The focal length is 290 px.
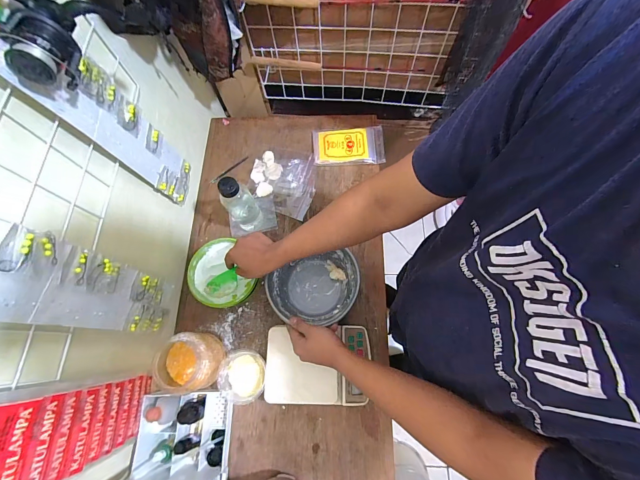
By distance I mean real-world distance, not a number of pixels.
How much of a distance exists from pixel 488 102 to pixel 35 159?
0.52m

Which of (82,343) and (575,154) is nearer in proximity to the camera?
(575,154)

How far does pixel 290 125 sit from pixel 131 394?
73.7 centimetres

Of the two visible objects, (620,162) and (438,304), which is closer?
(620,162)

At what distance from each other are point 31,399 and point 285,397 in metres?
0.38

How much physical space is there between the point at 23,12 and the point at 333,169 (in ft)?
1.99

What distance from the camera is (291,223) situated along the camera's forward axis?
2.506 ft

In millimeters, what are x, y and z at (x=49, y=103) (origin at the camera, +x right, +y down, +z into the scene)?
(-331, -167, 364)

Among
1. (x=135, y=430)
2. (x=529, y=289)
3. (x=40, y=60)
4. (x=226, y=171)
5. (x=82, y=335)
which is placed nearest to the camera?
(x=529, y=289)

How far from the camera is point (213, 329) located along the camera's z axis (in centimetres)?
68.4

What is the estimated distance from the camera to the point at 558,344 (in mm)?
226

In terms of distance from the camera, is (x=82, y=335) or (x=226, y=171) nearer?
(x=82, y=335)

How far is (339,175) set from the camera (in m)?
0.80

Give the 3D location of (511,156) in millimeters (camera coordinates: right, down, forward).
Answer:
(163, -71, 249)

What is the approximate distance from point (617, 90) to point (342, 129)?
699 millimetres

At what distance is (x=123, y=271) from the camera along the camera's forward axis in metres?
0.47

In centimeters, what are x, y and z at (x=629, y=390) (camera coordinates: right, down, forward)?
(18.9, 9.2, 17.8)

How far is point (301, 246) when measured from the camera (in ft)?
1.59

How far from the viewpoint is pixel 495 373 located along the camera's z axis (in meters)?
0.28

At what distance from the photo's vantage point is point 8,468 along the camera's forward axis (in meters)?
0.30

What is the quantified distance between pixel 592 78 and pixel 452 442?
36.6 centimetres

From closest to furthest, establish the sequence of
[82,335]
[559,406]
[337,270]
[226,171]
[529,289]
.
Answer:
[559,406] → [529,289] → [82,335] → [337,270] → [226,171]

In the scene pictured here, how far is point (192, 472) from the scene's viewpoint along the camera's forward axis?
571 millimetres
